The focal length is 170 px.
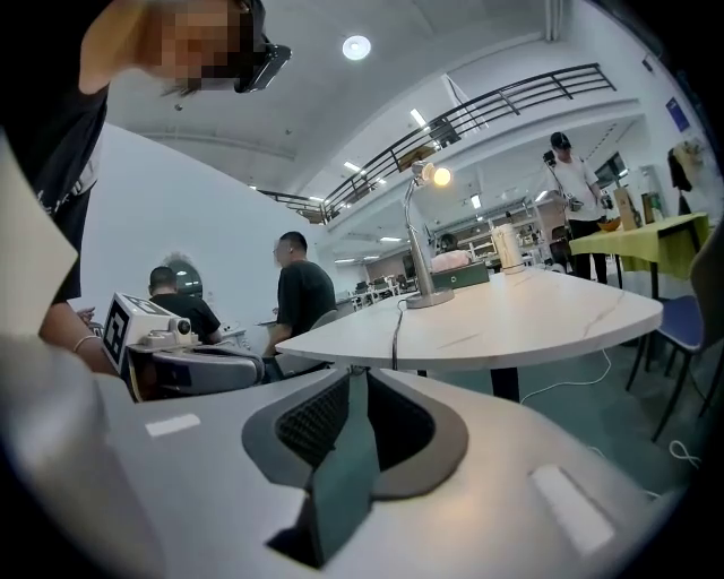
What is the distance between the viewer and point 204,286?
129.4cm

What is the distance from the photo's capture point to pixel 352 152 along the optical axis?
473.0cm

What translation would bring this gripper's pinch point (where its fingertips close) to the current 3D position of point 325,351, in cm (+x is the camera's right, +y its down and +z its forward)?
(-5.6, 6.8, 19.1)

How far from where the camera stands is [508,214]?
2.026m

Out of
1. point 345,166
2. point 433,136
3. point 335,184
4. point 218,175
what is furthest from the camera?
point 335,184

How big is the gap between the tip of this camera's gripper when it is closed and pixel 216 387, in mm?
113

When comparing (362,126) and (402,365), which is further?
(362,126)

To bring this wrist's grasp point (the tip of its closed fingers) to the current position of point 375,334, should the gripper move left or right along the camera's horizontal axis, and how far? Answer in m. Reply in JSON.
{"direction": "right", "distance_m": 0.038}

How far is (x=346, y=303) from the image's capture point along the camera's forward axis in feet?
6.267

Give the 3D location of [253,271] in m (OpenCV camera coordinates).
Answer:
(-1.192, -0.145, 1.753)

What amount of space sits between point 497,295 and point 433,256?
286.0 centimetres

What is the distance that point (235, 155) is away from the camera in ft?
12.181

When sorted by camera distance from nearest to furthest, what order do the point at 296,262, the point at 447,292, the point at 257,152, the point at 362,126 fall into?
the point at 447,292, the point at 296,262, the point at 362,126, the point at 257,152

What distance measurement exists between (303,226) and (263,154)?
4.137 m

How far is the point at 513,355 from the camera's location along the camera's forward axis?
11.8 cm

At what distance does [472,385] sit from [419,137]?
449.4cm

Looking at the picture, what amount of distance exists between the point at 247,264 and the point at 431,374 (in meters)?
2.121

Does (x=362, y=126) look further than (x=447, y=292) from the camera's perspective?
Yes

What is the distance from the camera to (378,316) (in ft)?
1.712

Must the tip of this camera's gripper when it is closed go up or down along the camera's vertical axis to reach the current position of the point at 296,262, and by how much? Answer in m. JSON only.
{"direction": "up", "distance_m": 0.171}

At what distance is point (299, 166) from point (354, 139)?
2.043 m

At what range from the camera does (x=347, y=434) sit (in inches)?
33.64

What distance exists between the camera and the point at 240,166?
13.753ft

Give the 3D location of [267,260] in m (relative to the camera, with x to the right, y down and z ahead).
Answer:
(-1.109, -0.292, 1.909)

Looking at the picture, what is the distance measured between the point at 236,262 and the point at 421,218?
9.822 ft

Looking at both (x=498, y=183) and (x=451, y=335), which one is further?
(x=498, y=183)

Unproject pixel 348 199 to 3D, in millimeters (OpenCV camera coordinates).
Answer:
(-296, -2403, 4518)
